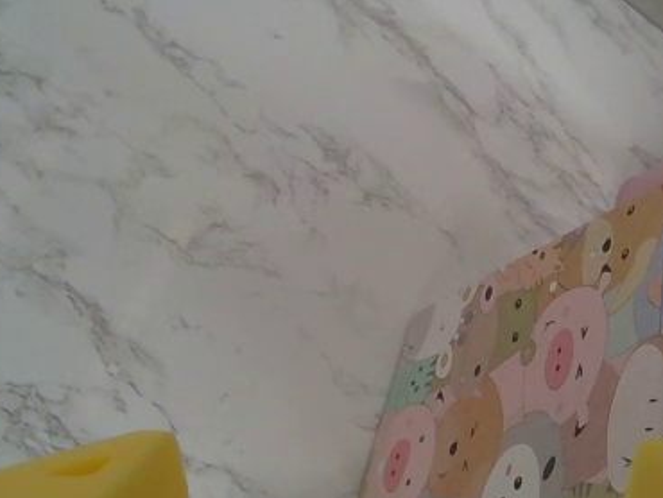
- nearer item, the bag at (583, 472) vs the point at (94, 224): the bag at (583, 472)
- nearest to cam (the point at (502, 343)|the point at (271, 25)): the point at (502, 343)
- the point at (292, 464) depth value: 38.7 centimeters
- distance camera to the point at (540, 291): 32.0 centimeters
